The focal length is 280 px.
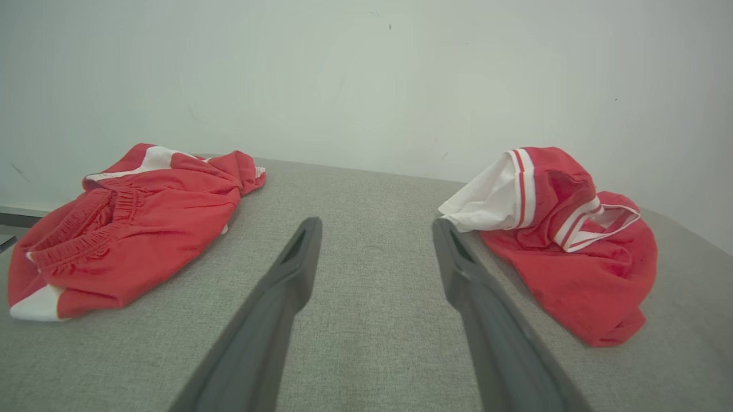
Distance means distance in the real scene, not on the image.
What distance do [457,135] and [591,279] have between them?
498mm

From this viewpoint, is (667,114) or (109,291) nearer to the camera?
(109,291)

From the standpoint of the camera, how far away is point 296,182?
0.415 meters

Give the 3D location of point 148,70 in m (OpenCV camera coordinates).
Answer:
(-0.469, -0.317, 0.571)

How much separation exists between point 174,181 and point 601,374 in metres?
0.470

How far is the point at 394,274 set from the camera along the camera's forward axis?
0.273 meters

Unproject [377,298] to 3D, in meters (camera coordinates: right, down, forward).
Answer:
(0.009, 0.072, 0.249)

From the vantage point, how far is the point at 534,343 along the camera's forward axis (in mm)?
61

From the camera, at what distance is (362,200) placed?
38.5 centimetres

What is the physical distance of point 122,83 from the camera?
1.903 ft

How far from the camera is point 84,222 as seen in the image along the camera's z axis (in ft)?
0.834

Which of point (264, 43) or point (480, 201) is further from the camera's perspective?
point (264, 43)

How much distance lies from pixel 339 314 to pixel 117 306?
0.564ft

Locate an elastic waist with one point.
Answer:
(96,241)

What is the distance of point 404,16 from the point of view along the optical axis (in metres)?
0.548

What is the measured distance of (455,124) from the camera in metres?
0.660

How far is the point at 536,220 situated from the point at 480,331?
0.813 feet

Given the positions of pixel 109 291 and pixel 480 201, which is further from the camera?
pixel 480 201
